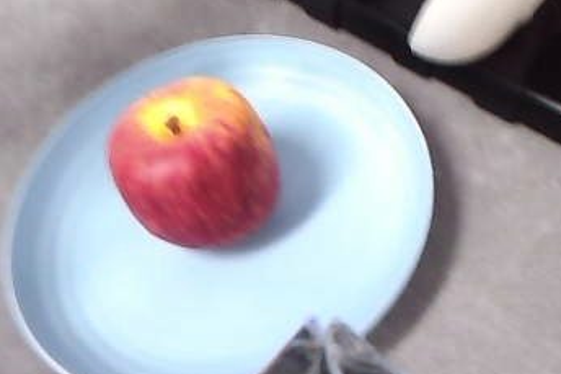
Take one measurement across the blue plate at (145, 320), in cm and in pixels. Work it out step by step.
Actual span ≈ 19.8 cm
Edge pixels: (16, 318), (413, 116)
Span in pixels = √((413 - 16)² + (318 - 116)²) = 445 px
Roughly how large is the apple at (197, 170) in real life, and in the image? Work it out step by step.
Actual span ≈ 7.2 cm
Edge pixels: (158, 91), (233, 241)
Span in pixels = √((233 - 158)² + (241 - 91)²) = 168 px
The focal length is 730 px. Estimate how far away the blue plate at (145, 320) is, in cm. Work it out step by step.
Distance from the camera = focal length × actual span / span in pixels = 730 × 19.8 / 445 = 32.5 cm
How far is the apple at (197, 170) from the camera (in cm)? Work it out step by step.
Distance from the camera = focal length × actual span / span in pixels = 730 × 7.2 / 168 = 31.3 cm
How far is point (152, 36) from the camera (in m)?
0.437
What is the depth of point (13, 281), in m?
0.329
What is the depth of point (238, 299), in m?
0.328
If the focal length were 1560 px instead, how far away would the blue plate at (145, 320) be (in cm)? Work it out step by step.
Distance from the camera = focal length × actual span / span in pixels = 1560 × 19.8 / 445 = 69.4 cm
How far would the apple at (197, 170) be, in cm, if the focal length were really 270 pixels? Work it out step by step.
Distance from the camera = focal length × actual span / span in pixels = 270 × 7.2 / 168 = 11.6 cm
